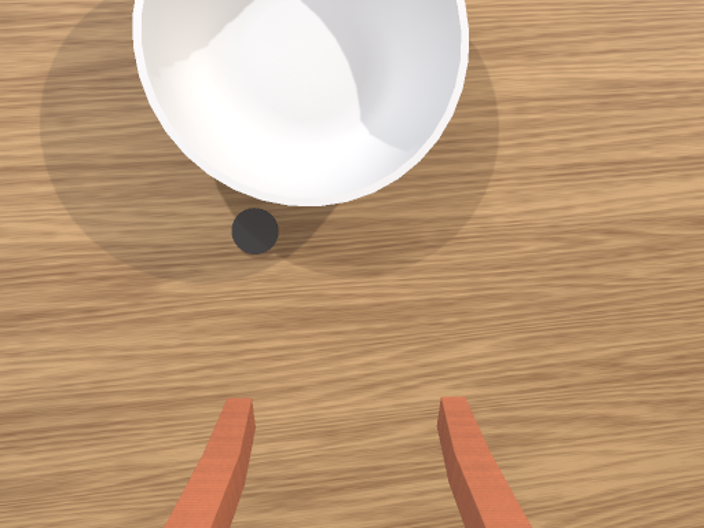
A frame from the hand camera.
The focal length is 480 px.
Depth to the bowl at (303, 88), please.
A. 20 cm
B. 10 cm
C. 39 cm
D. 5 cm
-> A. 20 cm
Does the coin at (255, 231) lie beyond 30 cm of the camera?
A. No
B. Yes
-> A. No
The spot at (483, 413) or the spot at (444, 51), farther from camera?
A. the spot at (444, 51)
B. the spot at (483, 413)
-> B. the spot at (483, 413)
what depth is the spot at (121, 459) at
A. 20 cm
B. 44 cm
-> A. 20 cm
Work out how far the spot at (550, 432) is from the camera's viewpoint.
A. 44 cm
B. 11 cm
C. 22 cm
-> C. 22 cm
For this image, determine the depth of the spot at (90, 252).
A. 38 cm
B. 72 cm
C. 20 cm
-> C. 20 cm
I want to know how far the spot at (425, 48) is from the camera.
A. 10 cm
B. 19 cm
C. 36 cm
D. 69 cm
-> B. 19 cm
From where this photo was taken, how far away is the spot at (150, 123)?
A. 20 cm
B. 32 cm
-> A. 20 cm
